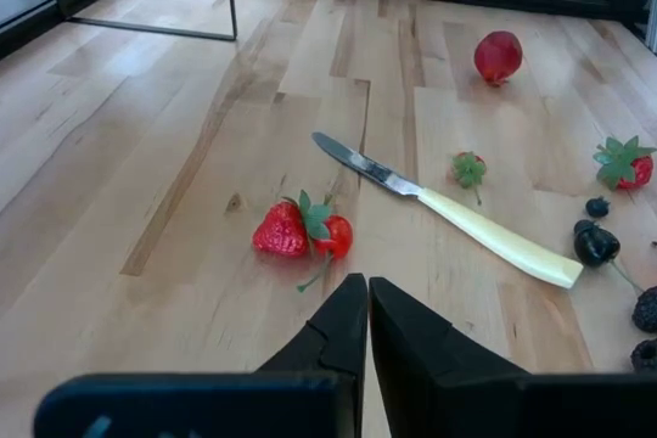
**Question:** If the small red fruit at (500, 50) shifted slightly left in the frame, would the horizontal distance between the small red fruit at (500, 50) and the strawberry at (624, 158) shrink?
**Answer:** No

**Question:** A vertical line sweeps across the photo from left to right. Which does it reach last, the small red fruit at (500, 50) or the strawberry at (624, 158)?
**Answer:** The strawberry

